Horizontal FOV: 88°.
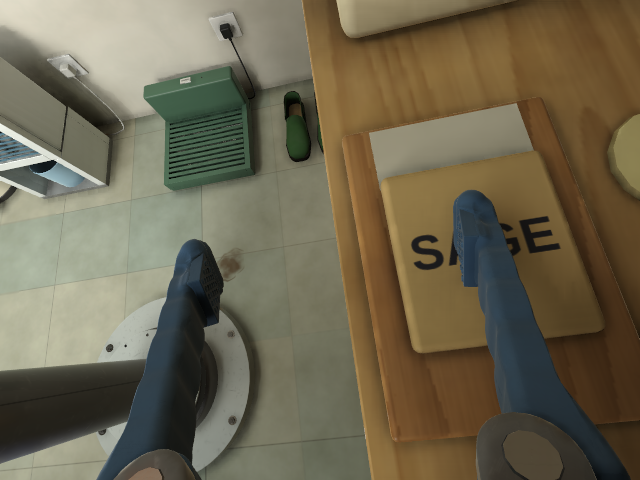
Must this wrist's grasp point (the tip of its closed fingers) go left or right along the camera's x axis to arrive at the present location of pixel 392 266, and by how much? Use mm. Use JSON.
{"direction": "right", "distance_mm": 40}

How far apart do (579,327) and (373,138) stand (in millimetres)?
164

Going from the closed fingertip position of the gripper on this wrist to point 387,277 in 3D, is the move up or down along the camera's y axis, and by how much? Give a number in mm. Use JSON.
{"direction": "down", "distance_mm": 23}

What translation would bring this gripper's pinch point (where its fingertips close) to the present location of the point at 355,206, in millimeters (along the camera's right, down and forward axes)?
(18, -23, 47)

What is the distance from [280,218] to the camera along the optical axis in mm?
1189

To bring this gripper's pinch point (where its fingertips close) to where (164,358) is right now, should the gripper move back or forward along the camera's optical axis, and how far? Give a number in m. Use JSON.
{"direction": "back", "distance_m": 0.070}

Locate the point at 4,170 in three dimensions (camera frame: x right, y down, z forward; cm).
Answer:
(-115.7, -25.5, 121.5)

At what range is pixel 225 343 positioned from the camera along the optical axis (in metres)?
1.046

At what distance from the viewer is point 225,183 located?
4.160 feet

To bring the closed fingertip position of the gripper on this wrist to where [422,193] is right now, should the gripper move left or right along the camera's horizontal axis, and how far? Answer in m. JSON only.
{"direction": "right", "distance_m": 0.058}

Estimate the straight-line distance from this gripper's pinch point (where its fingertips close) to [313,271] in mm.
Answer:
944

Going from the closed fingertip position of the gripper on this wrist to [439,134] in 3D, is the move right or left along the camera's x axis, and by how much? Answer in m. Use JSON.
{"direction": "right", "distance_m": 0.076}

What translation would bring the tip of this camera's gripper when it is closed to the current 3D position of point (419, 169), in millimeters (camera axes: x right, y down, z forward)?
(61, -48, 45)

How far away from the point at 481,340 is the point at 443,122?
144 mm

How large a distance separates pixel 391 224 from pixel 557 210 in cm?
9.4

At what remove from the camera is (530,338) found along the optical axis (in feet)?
0.277

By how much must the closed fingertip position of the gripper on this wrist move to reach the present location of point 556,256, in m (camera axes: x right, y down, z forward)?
(0.125, 0.008, 0.006)

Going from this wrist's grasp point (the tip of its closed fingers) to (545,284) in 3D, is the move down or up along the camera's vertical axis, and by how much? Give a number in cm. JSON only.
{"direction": "down", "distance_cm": 2.3}

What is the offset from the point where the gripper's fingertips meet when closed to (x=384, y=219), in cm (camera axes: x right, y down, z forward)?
(3.7, -1.4, 4.1)

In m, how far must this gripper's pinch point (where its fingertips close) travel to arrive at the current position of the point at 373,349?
0.079
